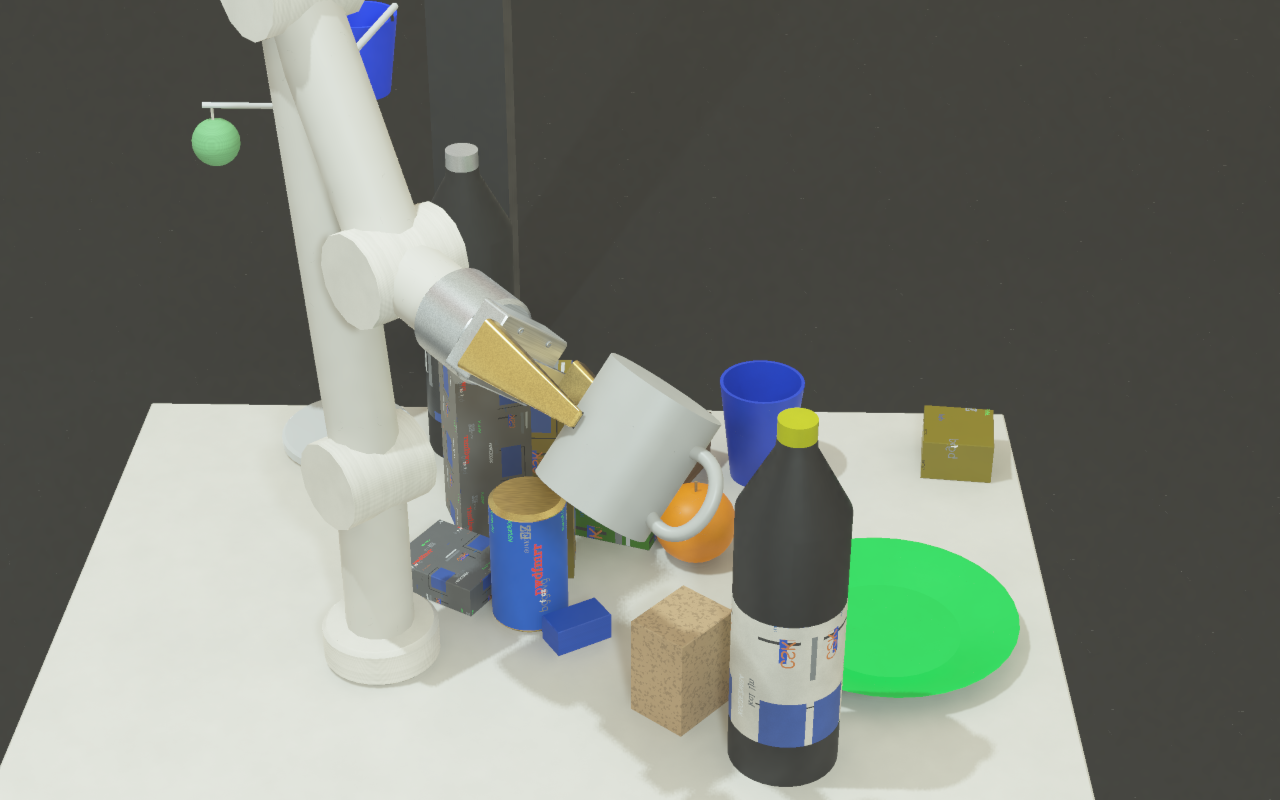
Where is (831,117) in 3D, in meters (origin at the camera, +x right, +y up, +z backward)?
(0.397, 0.586, -4.409)

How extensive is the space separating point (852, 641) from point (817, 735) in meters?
0.183

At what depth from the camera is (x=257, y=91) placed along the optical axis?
14.828 ft

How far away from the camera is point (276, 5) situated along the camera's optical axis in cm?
148.9

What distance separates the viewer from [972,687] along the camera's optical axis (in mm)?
1763

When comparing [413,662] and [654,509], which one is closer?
[654,509]

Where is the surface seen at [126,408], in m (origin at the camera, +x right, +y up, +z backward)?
(-0.825, -0.014, -3.417)

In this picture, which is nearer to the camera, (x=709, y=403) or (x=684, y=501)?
(x=684, y=501)

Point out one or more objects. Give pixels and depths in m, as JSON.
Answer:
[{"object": "ball", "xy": [216, 142], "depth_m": 1.883}, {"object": "bottle", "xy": [789, 611], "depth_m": 1.570}]

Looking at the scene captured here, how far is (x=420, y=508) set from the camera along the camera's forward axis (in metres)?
1.987

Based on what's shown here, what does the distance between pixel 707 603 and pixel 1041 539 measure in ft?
4.911

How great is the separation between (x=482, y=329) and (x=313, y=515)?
1.965 ft

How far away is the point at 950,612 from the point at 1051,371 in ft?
5.721

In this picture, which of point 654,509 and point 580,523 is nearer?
point 654,509

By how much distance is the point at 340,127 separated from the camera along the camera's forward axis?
1.527 m

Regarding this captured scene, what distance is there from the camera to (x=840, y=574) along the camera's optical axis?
157.3cm

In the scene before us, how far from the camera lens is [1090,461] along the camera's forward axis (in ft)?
10.790

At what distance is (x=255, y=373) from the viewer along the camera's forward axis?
3.512 metres
